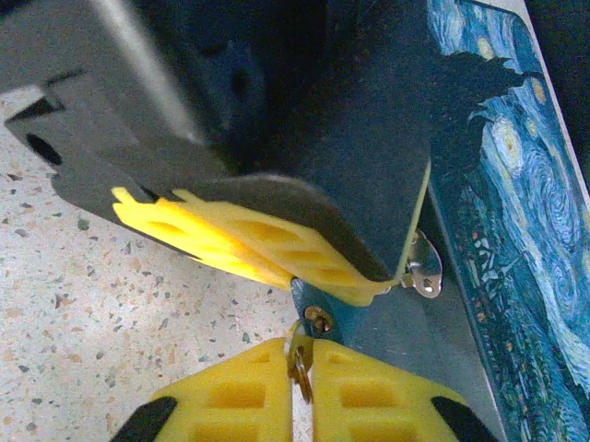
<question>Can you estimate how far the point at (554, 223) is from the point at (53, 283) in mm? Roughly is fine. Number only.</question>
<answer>188</answer>
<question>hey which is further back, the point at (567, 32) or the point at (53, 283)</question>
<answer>point at (567, 32)</answer>
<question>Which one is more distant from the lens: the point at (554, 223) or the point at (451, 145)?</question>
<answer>point at (554, 223)</answer>
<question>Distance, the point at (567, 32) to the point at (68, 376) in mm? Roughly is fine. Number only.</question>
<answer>569</answer>
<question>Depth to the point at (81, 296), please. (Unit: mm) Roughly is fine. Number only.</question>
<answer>112</answer>
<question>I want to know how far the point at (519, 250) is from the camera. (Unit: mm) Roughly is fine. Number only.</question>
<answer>127</answer>
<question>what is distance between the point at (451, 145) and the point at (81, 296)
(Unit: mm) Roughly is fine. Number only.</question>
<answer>126</answer>
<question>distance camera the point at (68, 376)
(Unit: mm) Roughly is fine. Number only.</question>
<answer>106</answer>
